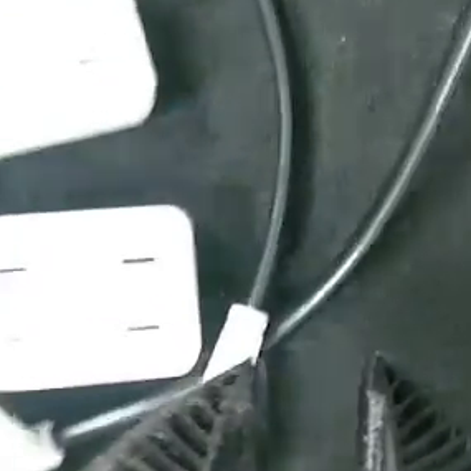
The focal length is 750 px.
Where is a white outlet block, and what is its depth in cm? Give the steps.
Pixel: (57, 298)
Endpoints: (29, 216), (43, 389)
Size in the image = sqrt((43 - 29)**2 + (389 - 216)**2) = 174 px
Actual size ~ 3.2 cm
Distance = focal length * actual size / size in the image = 750 * 3.2 / 174 = 13.8 cm
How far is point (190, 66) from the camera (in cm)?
14.5
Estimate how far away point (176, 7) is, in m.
0.143
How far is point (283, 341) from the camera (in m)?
0.152
